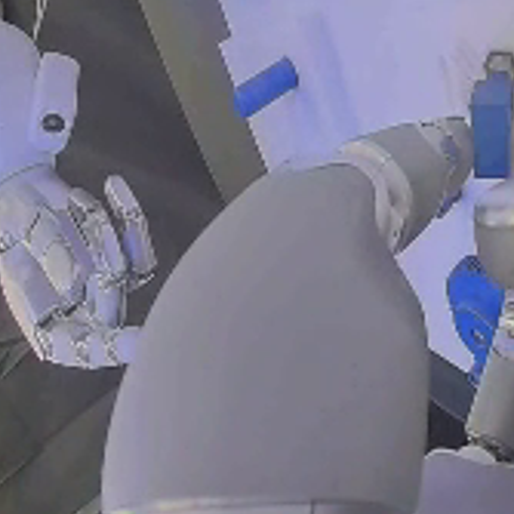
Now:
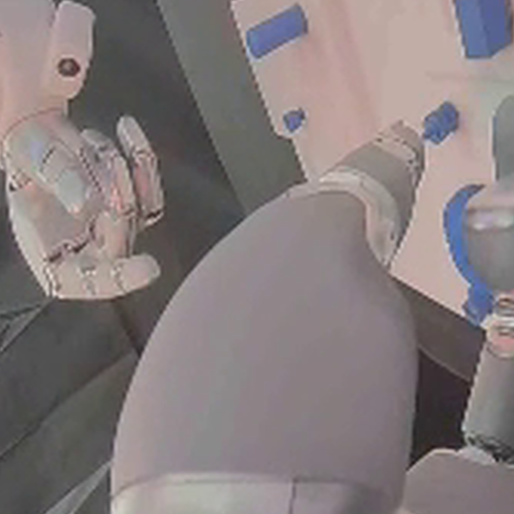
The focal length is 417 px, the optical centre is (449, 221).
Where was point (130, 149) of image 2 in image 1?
[119, 210]
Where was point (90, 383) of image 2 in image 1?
[91, 410]
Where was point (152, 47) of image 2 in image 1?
[148, 72]
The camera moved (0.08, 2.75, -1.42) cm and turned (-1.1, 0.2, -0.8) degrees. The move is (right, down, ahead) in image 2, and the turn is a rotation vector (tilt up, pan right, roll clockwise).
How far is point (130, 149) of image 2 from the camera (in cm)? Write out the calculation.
In image 1: (119, 210)
Lens distortion: too large to triangulate
Depth ≈ 24.3 cm
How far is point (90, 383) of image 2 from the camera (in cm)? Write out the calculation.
In image 1: (91, 410)
Lens distortion: too large to triangulate
Depth ≈ 88.9 cm
